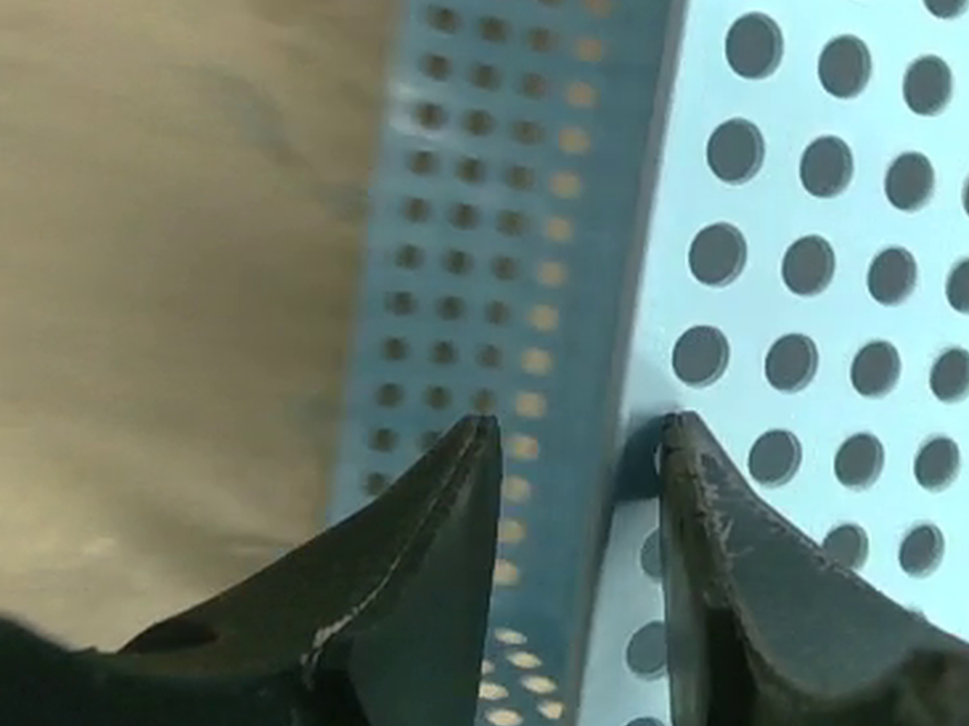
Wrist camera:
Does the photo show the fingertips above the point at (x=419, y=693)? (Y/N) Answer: Y.
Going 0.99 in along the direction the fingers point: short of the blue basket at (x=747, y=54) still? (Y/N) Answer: Y.
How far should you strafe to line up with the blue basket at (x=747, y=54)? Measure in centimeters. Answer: Right by 2.4 cm.
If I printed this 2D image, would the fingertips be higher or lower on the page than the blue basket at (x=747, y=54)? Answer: Lower.
